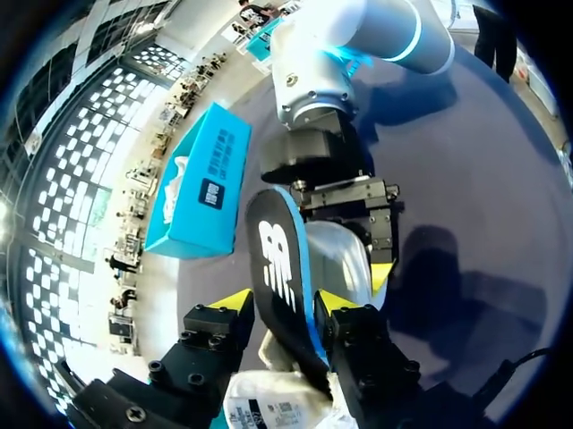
the surface at (132, 130) to the surface at (225, 297) straight line	8723 millimetres.
the surface at (132, 130) z distance from camera	5248 millimetres.
camera-to-surface at (225, 297) distance	352 millimetres.
more distant of the surface at (265, 126) / the surface at (141, 244)	The surface at (141, 244).
the surface at (128, 154) camera range	5325 millimetres.
the surface at (427, 103) camera depth	188 millimetres.
direct distance the surface at (360, 71)–the surface at (141, 244)	7436 millimetres.
